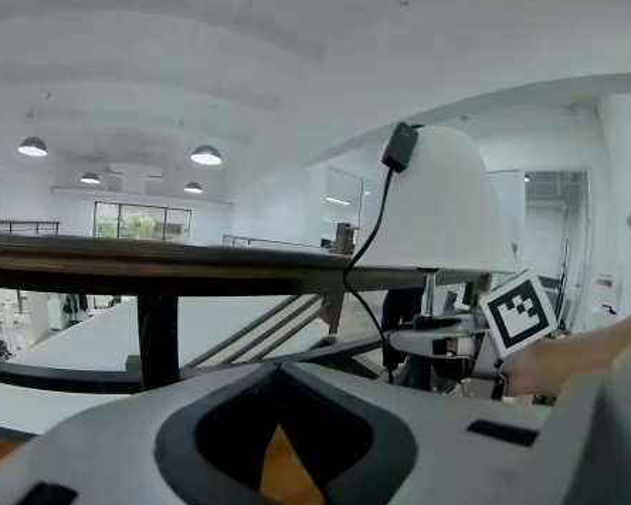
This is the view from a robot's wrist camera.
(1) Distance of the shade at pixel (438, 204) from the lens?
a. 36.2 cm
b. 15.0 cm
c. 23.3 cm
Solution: c. 23.3 cm
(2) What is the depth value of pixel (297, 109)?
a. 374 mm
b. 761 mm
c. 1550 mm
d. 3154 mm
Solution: d. 3154 mm
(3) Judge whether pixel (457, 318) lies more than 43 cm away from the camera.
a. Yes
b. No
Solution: b. No
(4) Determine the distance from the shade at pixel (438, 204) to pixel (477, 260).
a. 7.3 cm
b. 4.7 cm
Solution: a. 7.3 cm
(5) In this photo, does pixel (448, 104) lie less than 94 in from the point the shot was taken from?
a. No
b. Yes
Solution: b. Yes
